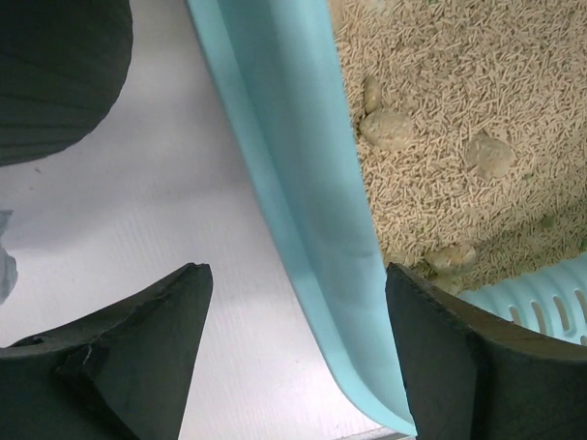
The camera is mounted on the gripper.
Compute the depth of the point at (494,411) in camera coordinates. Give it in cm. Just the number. 6.6
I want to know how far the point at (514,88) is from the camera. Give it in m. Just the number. 0.251
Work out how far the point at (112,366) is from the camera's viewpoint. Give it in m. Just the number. 0.074
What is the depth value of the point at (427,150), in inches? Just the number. 9.8
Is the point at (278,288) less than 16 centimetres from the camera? nope
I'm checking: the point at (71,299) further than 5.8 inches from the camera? yep
